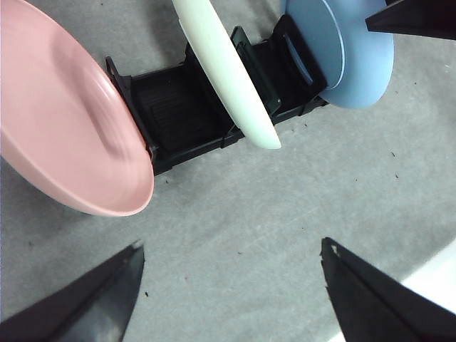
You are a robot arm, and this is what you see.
tool-frame planar gripper move to the pink plate at <68, 117>:
left: 15.6 cm, up: 1.1 cm
the rack at <182, 115> left-right relation to gripper:
left
the pink plate at <68, 117> approach depth from the jaw tips:
19.9 cm
fingertips to the rack at <182, 115> along approach axis:
29.9 cm
